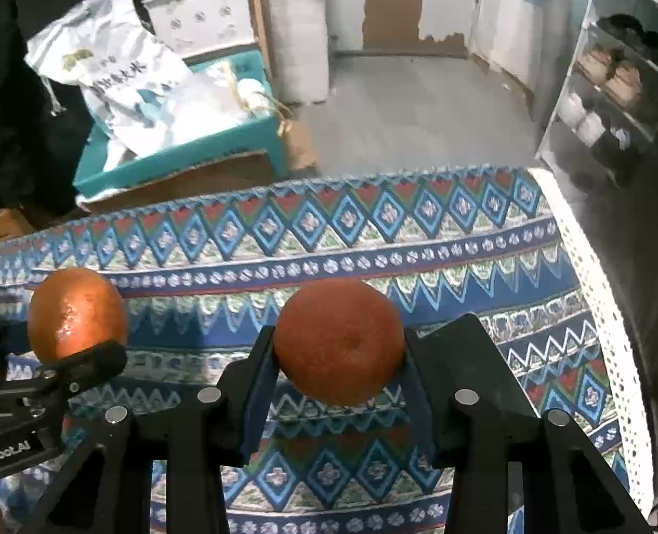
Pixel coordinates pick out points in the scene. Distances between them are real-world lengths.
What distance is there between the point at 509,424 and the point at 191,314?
0.26 metres

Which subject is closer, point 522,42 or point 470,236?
point 470,236

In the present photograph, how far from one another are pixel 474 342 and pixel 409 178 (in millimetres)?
164

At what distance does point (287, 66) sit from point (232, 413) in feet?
3.65

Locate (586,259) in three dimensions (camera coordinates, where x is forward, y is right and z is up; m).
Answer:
(0.231, 0.243, 0.005)

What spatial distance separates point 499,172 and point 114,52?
63.8cm

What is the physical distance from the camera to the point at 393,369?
0.318 ft

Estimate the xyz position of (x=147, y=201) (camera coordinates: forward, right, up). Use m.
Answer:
(0.461, -0.300, 0.106)

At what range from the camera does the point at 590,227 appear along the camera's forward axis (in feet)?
2.24

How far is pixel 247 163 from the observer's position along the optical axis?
1.543 feet

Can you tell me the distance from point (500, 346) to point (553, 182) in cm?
20.0

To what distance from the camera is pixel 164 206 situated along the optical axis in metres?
0.30

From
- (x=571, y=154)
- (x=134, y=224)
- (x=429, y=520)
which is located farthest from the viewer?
(x=571, y=154)

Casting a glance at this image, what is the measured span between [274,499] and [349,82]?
1.36 meters

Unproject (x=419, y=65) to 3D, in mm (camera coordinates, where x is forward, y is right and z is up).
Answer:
(1263, 425, 956)

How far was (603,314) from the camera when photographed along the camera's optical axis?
20.4 centimetres

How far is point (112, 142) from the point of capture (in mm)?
484

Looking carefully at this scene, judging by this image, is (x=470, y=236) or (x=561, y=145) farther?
(x=561, y=145)

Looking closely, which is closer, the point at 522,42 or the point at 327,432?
the point at 327,432

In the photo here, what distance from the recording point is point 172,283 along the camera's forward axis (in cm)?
27.3

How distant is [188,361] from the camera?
24.2cm

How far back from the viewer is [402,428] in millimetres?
209

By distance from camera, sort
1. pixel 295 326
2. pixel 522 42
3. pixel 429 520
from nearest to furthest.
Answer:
pixel 295 326
pixel 429 520
pixel 522 42
